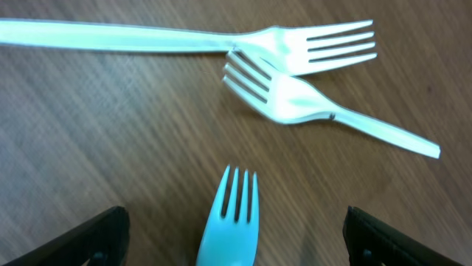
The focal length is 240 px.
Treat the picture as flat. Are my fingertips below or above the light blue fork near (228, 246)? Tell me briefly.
The fingertips appear above the light blue fork near (228, 246) in the picture.
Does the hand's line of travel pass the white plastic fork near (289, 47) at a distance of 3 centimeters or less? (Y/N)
N
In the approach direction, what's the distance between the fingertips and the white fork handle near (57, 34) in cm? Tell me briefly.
The white fork handle near (57, 34): 3.8 centimeters.
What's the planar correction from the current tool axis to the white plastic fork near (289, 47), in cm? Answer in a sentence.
To center the white plastic fork near (289, 47) on the tool axis, the gripper moves 3.0 centimeters to the right and 5.7 centimeters up.
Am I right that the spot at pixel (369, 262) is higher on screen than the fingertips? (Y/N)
N.
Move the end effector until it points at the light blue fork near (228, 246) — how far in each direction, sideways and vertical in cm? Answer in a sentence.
0.2 centimeters to the left and 1.5 centimeters down should do it.
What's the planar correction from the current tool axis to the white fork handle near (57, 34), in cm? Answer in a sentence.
In the gripper's own frame, pointing the fingers straight at the white fork handle near (57, 34) calls for a shift of 7.5 centimeters to the left and 6.6 centimeters up.
